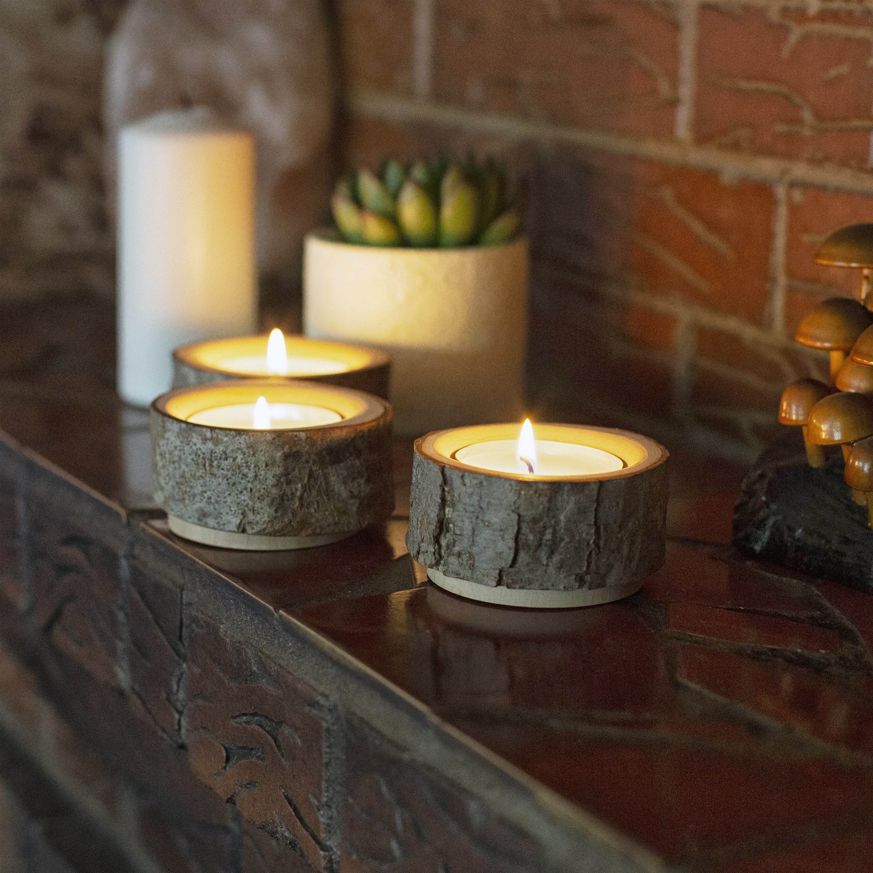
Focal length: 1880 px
(1) The wooden log candle holder at [540, 519] or the white ceramic planter, which one's closer?
a. the wooden log candle holder
b. the white ceramic planter
Solution: a
(2) Tell me how far it is between the light wood base disc at [533, 594] and the spot at [27, 144].
a. 517 mm
b. 310 mm
Solution: a
(3) what is distance of the light wood base disc at [533, 594] to the camera
a. 550 mm
b. 910 mm
Solution: a
(4) What's the z-distance of the spot at [752, 409] from the camera?
a. 501 mm
b. 720 mm
c. 1033 mm
Solution: b
